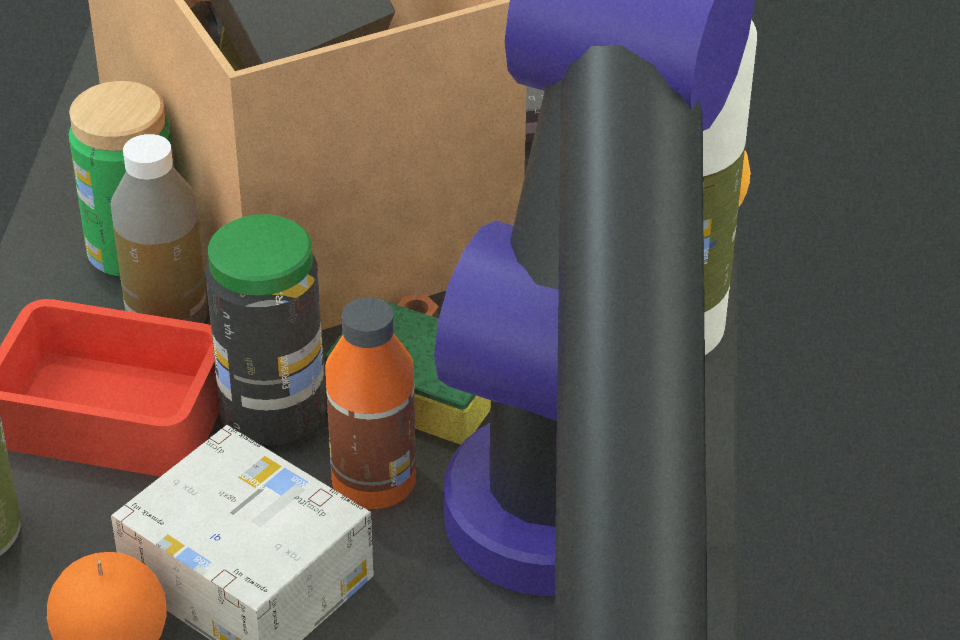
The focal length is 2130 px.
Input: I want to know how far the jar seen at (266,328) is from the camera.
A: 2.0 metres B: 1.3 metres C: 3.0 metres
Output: B
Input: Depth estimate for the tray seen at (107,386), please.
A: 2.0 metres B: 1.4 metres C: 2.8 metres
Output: B
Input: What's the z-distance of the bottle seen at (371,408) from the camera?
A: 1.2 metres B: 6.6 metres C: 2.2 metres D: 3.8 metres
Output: A
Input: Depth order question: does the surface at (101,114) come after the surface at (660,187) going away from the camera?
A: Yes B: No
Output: A
